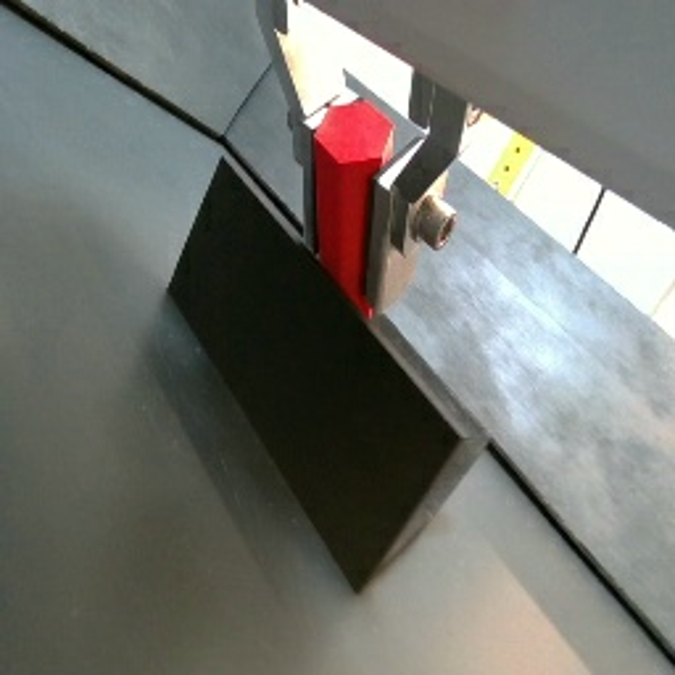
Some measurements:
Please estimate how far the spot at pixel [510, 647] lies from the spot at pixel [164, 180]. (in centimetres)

26.7 centimetres

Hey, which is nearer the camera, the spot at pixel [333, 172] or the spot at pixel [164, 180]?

The spot at pixel [333, 172]

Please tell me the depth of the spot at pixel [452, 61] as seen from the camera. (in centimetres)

7.0 centimetres

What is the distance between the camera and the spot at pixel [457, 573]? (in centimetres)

16.8 centimetres

